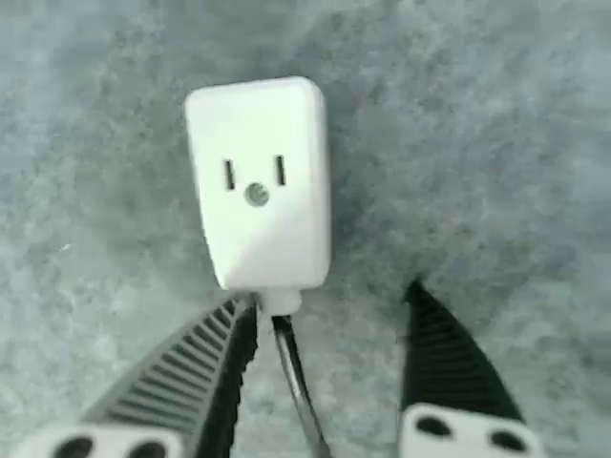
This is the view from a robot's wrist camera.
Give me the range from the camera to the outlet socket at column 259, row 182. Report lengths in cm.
9.8 centimeters.

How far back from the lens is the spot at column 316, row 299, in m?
0.117 meters.

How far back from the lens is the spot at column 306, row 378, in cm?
12.4 centimeters.

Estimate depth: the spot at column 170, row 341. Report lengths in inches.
4.0 inches.

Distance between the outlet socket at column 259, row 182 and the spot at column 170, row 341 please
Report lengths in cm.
4.2 centimeters.

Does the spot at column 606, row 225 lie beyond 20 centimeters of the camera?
No.

